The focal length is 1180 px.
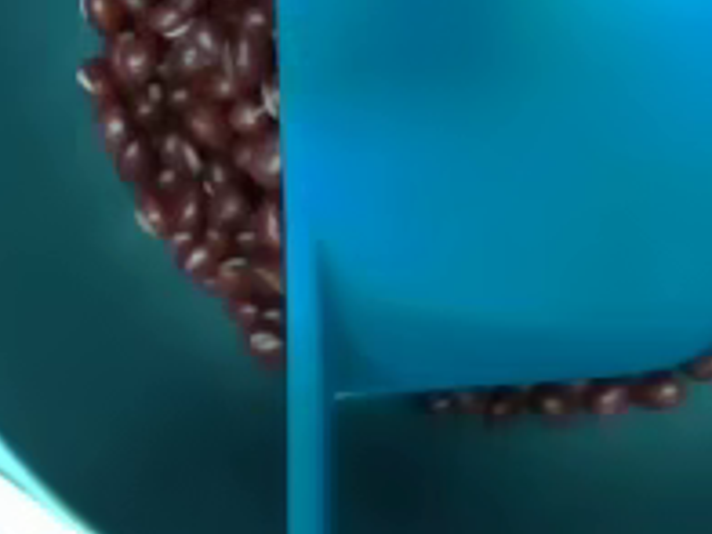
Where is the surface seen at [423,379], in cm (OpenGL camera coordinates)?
(0.6, -1.1, -10.9)

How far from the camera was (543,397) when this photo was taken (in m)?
0.18

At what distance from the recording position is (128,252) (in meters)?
0.17

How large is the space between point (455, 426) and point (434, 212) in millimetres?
88

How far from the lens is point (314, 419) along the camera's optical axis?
9.0 centimetres

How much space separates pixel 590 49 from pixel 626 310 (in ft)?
0.08

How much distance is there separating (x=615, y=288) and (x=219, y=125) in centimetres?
8.4

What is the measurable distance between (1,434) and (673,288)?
7.6cm

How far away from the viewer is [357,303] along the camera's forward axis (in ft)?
0.32

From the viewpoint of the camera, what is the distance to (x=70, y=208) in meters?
0.17

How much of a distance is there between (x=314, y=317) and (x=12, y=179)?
78 millimetres

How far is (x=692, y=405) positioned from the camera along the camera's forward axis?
173 millimetres

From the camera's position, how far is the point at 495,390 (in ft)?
0.58

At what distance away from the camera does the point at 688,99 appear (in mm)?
94

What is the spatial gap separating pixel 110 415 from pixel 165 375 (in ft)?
0.05

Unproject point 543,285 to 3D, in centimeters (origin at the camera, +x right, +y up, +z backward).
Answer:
(1.6, -0.2, -10.0)

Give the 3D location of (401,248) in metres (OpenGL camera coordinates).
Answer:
(0.004, 0.001, -0.096)

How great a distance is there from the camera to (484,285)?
3.92 inches
